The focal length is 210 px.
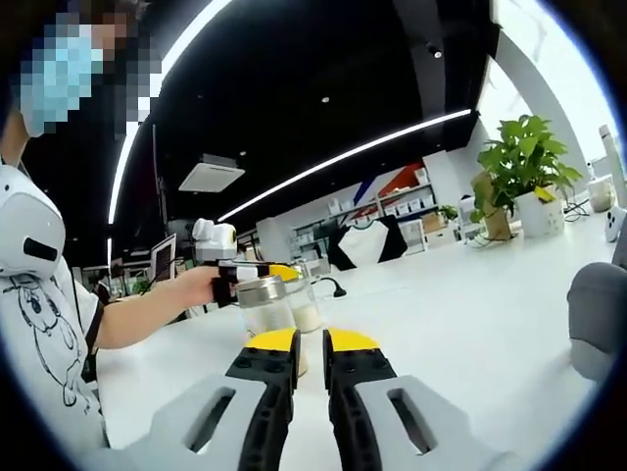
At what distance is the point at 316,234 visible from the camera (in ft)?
14.569

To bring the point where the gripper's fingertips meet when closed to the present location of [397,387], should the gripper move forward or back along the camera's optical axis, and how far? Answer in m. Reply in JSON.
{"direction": "back", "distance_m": 0.077}

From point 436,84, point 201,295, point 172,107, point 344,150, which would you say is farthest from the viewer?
point 344,150

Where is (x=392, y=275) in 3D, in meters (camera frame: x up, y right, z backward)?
(-0.139, 0.271, -0.655)

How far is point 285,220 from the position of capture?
5.970 m

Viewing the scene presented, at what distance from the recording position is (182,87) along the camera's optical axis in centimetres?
152.9

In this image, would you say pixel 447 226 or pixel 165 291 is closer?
pixel 165 291

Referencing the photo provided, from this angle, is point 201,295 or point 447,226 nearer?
point 201,295

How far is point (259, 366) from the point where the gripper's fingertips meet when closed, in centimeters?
6.8

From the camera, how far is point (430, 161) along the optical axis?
4505mm

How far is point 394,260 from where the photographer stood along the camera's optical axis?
3.303 feet

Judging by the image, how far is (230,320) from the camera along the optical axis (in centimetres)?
55.2

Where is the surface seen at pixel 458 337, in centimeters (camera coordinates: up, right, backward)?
(-11.6, 16.6, -16.8)

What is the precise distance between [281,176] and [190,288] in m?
4.521

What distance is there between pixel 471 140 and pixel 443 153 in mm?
965

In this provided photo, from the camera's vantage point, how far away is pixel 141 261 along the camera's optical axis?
4314mm

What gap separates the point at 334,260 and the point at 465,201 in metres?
2.367

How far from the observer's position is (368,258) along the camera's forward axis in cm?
116.9

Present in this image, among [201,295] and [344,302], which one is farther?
[344,302]

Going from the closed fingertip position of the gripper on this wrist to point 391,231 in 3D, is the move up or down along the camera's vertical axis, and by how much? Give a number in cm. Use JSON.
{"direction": "up", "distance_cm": 7.5}

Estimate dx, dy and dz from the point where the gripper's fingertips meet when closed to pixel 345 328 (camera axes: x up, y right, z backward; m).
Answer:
(-0.105, 0.045, -0.195)

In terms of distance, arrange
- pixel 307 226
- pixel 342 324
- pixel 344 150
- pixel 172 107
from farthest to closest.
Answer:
pixel 307 226, pixel 344 150, pixel 172 107, pixel 342 324

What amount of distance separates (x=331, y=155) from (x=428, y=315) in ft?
14.516

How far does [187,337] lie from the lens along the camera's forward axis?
408mm

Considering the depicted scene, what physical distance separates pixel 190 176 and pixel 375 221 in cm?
304.0

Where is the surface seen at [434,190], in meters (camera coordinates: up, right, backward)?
(1.082, 3.026, -4.398)

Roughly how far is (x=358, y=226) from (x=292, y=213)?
481.4 centimetres
